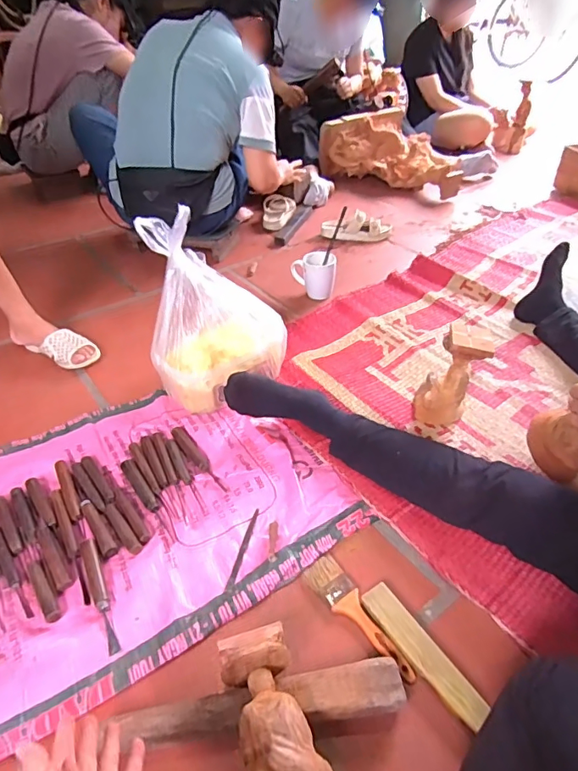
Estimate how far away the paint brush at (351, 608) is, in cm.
63.3
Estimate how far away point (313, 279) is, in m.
1.239
